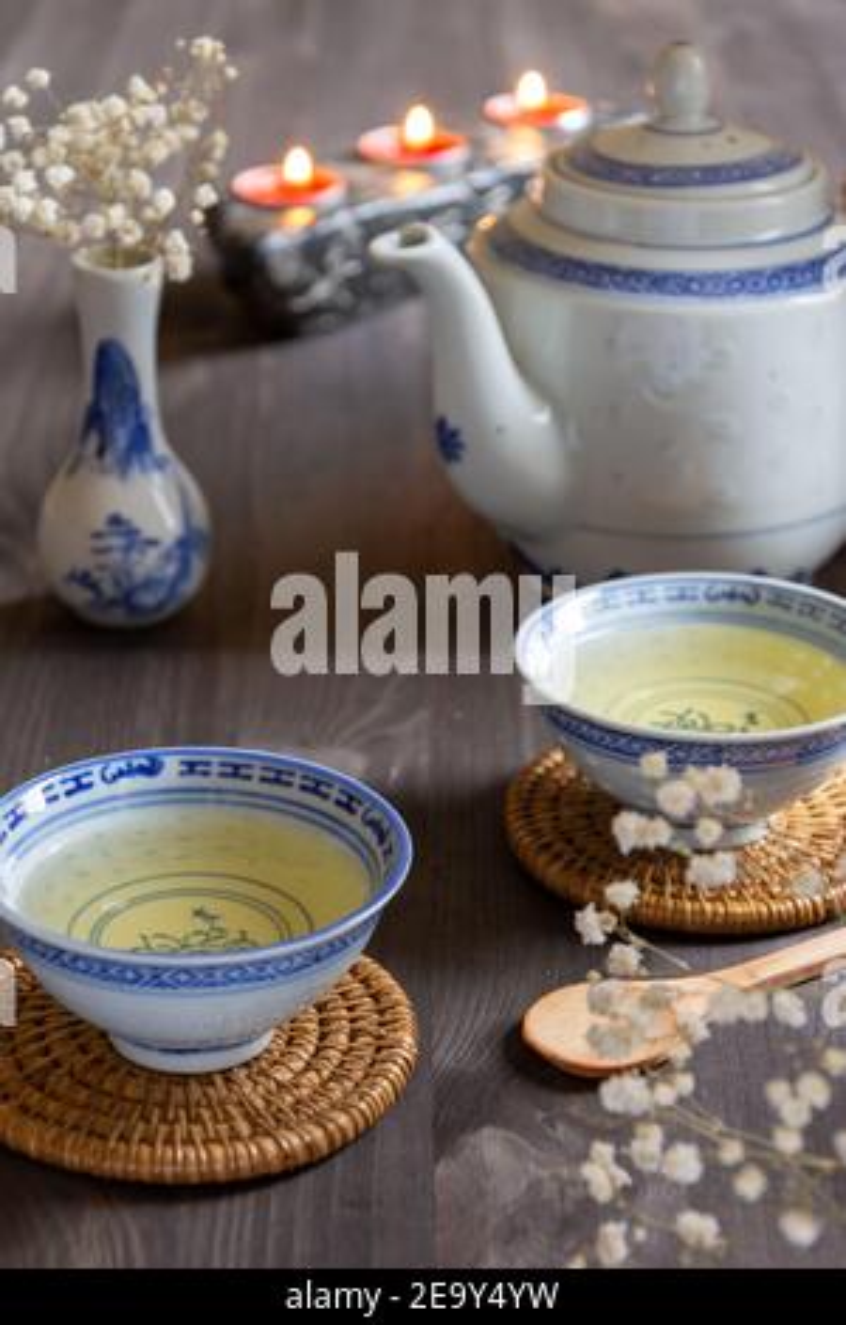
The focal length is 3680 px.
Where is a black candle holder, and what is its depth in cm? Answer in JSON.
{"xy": [336, 241], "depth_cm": 141.0}
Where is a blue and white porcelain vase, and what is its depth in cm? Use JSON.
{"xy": [122, 469], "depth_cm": 118.8}
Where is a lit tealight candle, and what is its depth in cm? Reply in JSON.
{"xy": [291, 184], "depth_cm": 141.5}
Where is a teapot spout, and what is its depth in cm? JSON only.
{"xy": [483, 396], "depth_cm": 119.2}
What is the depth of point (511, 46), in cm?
180.8
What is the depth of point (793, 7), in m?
1.887
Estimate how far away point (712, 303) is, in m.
1.169
